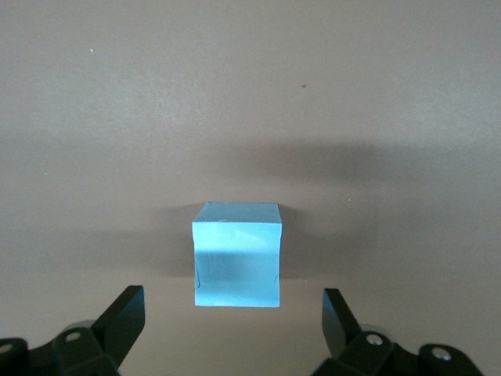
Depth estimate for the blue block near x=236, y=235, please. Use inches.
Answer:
7.9 inches
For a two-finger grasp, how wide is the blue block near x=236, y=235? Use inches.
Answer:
2.2 inches
